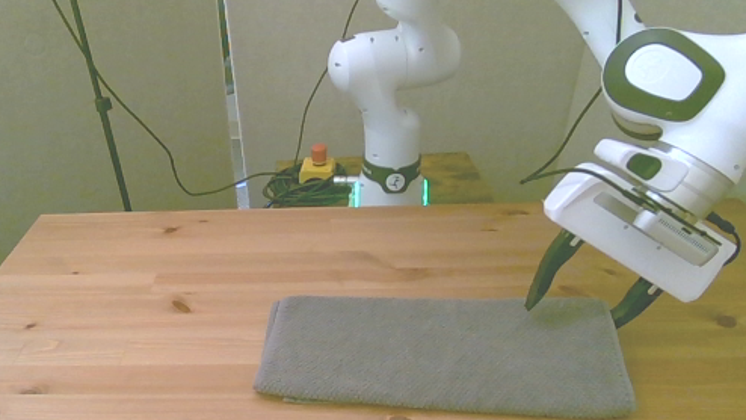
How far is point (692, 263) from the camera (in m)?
0.641
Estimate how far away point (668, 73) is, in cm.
58.9
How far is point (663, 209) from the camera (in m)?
0.612
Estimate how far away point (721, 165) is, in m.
0.581
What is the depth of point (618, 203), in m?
0.628
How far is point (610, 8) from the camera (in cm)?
72.4
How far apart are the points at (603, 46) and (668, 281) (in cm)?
30.0
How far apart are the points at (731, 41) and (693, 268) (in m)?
0.231
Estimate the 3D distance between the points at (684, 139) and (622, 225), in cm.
10.1
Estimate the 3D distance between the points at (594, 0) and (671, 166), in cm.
26.1
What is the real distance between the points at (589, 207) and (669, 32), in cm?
18.8
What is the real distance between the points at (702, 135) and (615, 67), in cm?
10.9
